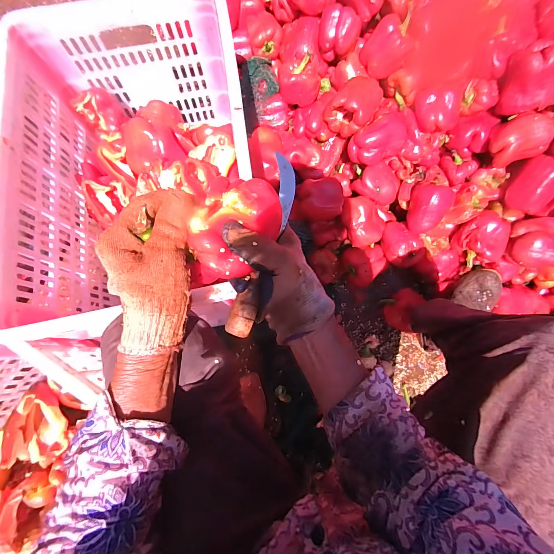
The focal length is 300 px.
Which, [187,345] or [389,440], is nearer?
[389,440]

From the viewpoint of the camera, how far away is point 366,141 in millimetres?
607

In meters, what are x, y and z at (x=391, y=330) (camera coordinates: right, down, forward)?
(0.289, 0.136, 0.758)

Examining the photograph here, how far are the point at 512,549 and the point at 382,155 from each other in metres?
0.623

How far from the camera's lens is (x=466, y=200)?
66.0 centimetres

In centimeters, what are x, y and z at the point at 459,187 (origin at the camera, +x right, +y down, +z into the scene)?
(40.7, -20.1, 67.2)

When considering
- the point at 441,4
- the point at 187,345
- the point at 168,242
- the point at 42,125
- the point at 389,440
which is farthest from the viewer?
the point at 441,4

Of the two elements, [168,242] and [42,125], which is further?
[42,125]

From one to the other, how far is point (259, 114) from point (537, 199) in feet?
2.061

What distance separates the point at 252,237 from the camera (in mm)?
259

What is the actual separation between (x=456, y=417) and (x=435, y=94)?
587 millimetres

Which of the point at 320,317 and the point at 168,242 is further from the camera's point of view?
the point at 320,317

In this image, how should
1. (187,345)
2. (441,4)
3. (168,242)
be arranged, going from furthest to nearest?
(441,4)
(187,345)
(168,242)

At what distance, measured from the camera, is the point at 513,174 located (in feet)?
2.118

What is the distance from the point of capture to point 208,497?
295mm

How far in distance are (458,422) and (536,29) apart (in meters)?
0.753

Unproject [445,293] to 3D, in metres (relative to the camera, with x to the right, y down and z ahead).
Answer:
(0.408, 0.040, 0.729)

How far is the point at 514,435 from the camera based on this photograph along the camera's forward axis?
0.297 metres

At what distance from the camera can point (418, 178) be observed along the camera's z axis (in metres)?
0.668

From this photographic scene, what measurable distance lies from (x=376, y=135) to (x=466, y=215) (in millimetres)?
263

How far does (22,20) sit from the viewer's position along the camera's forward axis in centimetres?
47.1

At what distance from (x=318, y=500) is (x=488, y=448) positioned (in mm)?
186

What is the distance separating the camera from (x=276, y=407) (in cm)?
64.2
